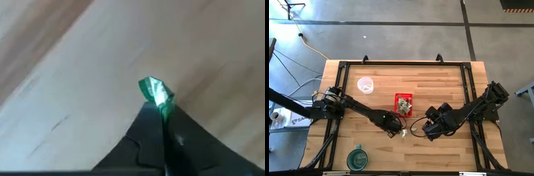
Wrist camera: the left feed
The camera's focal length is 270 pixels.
my fingertips and the small green sachet at (x=156, y=93): how far apart? Answer: Roughly 1 centimetre.
